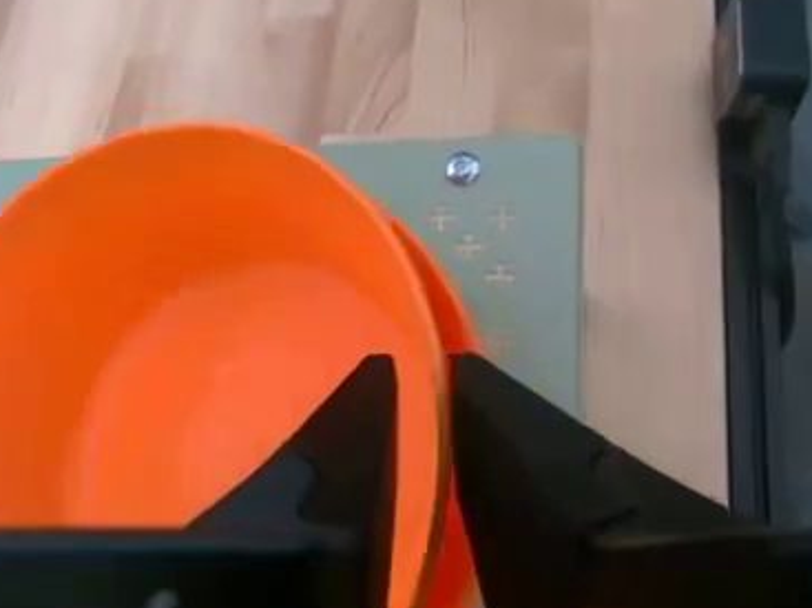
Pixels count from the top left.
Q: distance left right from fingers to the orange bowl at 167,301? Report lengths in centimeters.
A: left 5.5
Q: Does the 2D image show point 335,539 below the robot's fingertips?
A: yes
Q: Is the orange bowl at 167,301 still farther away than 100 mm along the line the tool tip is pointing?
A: no
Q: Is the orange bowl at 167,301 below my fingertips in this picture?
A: no
